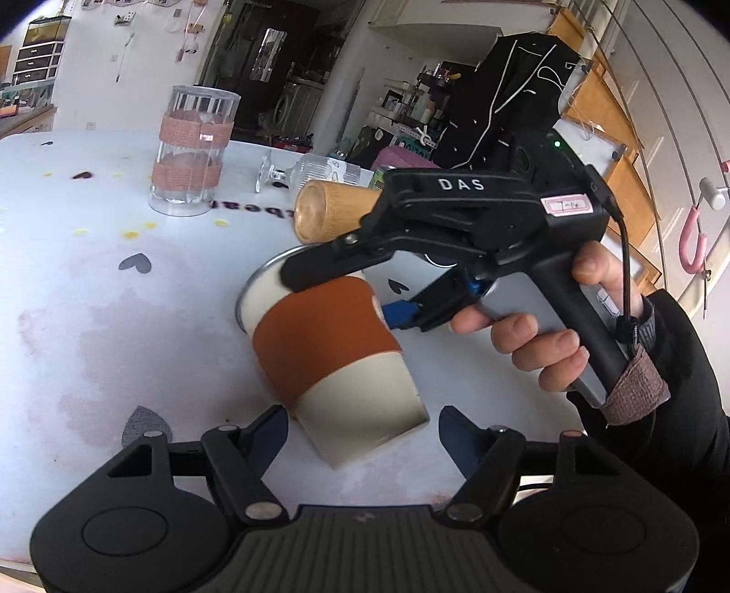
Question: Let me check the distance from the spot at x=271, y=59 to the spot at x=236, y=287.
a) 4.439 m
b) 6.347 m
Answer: a) 4.439 m

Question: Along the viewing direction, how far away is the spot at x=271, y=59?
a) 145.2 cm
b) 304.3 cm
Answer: b) 304.3 cm

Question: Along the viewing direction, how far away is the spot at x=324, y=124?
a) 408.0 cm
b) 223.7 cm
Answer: b) 223.7 cm

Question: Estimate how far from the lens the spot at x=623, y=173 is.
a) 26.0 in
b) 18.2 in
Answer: a) 26.0 in

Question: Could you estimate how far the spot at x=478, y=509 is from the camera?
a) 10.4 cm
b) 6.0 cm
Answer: b) 6.0 cm

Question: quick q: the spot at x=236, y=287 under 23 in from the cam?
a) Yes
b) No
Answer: a) Yes

